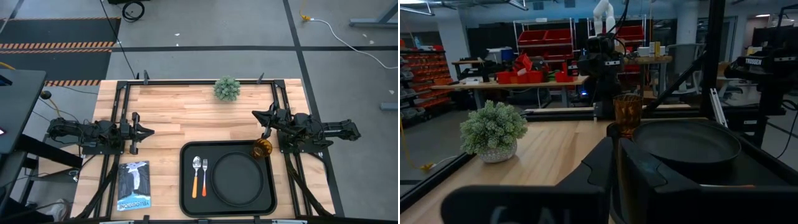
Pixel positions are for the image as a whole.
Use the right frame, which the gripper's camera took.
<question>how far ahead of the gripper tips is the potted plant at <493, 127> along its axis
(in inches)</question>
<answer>12.1 inches in the pointing direction.</answer>
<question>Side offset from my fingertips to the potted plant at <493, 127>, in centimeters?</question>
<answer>My estimate is 24.7 centimeters left.</answer>
